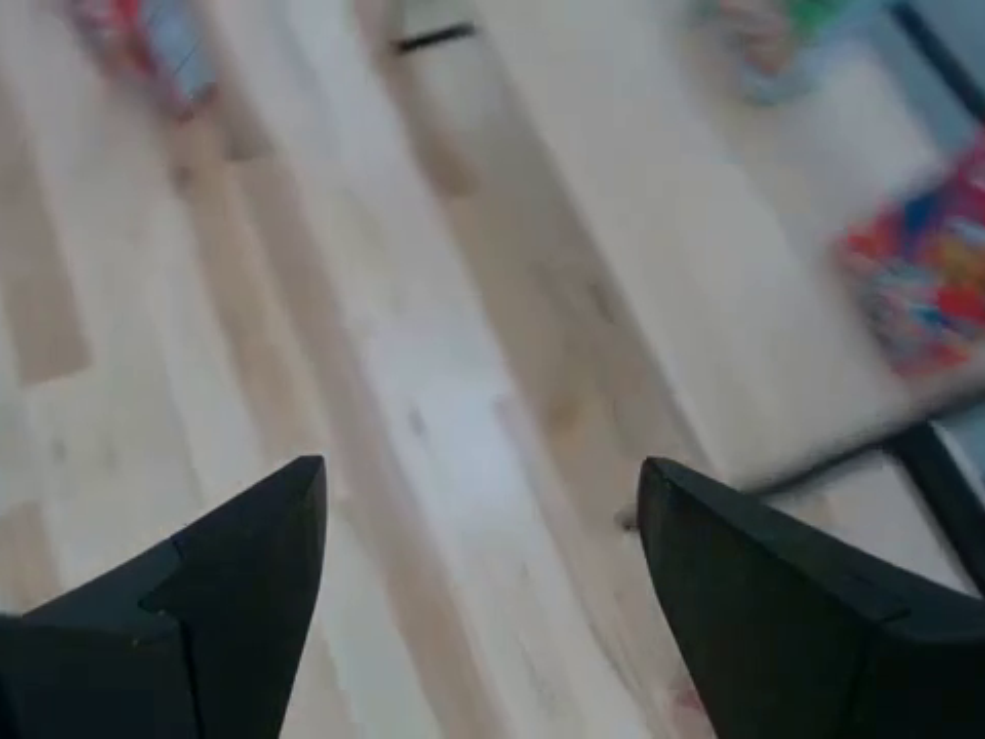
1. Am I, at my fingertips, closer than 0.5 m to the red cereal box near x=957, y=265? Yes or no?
Yes
